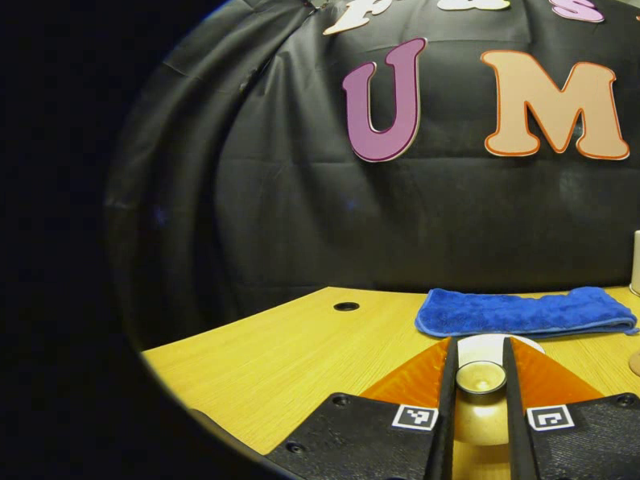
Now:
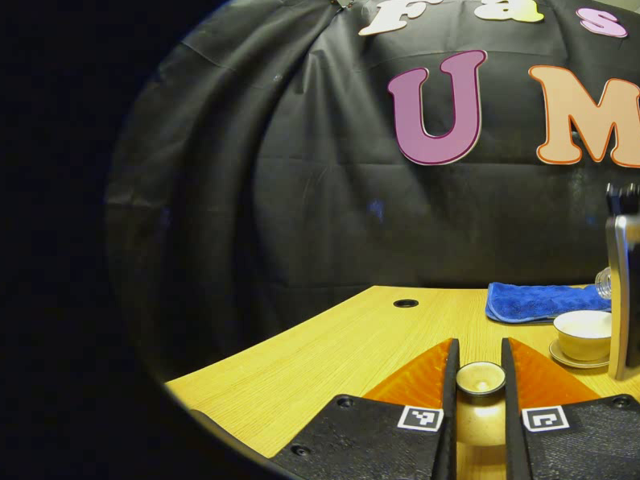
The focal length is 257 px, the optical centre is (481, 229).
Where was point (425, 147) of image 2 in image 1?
[370, 143]
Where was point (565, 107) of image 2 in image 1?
[521, 93]
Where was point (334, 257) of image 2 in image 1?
[288, 257]
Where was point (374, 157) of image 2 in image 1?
[327, 156]
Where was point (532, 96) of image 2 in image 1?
[484, 83]
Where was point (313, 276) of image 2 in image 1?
[269, 276]
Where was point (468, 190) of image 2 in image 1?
[414, 187]
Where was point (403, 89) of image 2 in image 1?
[354, 85]
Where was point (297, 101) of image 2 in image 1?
[259, 102]
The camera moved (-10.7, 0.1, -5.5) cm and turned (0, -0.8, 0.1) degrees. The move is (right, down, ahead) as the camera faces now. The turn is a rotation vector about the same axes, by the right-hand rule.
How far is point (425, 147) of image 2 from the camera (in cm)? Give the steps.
Match in image 1: (370, 143)
Lens distortion: too large to triangulate
Estimated depth ≈ 57.2 cm
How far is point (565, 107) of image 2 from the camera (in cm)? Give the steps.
Match in image 1: (521, 93)
Lens distortion: too large to triangulate
Estimated depth ≈ 52.5 cm
